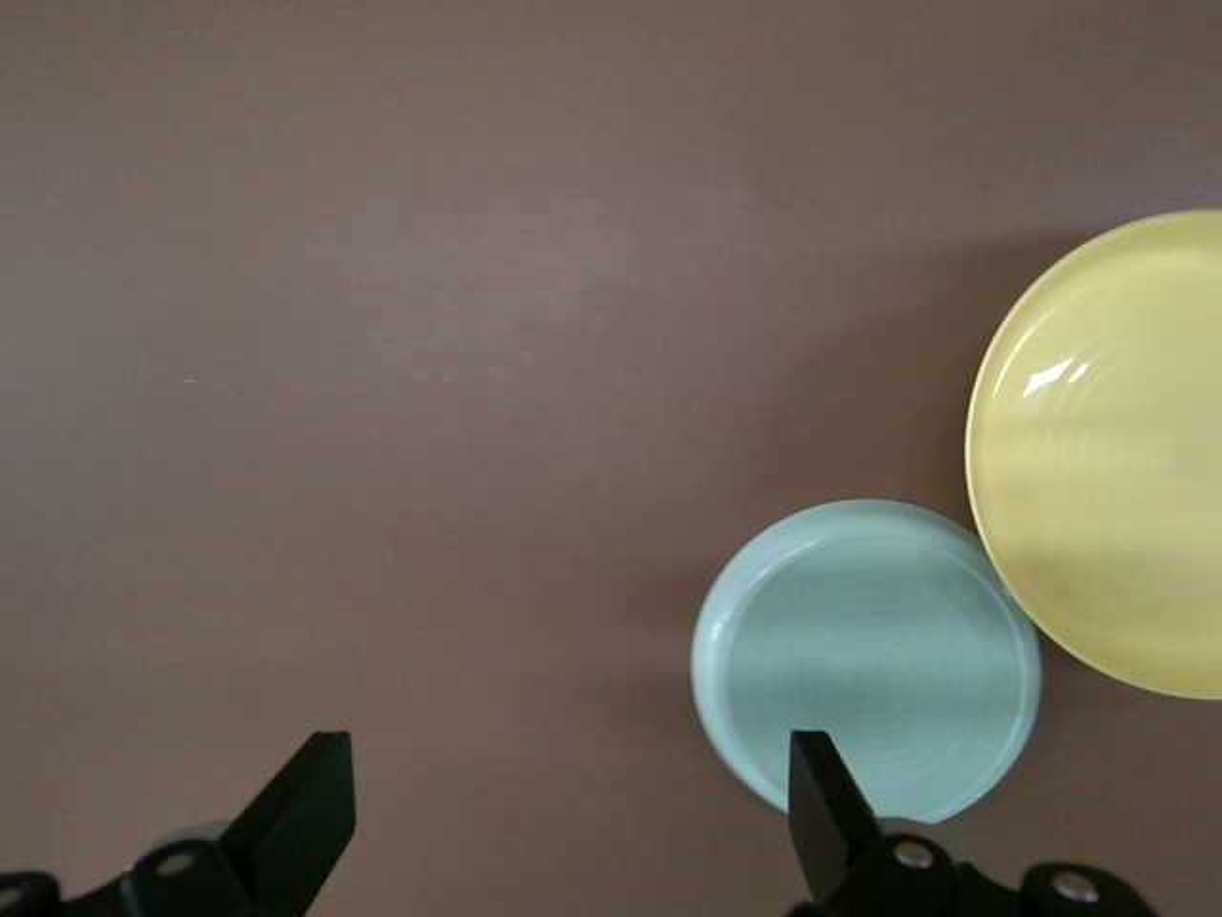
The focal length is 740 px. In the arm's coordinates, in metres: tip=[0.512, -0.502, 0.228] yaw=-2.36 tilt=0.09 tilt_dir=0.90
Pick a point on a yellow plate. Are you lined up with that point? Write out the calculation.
Yellow plate: at (1096, 400)
Going straight down, the gripper lands at: (639, 536)
Error right in the image ~ 0.228 m
Error up in the image ~ 0.069 m
Image right, in the arm's axes = (cos(yaw), sin(yaw)) = (cos(-2.36), sin(-2.36)) = (-0.710, -0.704)
Image up, in the arm's axes = (-sin(yaw), cos(yaw)) = (0.704, -0.710)
Move = error right * image right + error up * image up = 0.228 * (-0.710, -0.704) + 0.069 * (0.704, -0.710) = (-0.113, -0.210) m
New position = tip + move = (0.512, -0.502) + (-0.113, -0.210) = (0.399, -0.712) m
Length of the move = sqrt((-0.113)**2 + (-0.210)**2) = 0.238 m
Lined up (within 0.02 m)? 0.238 >= 0.02, so no
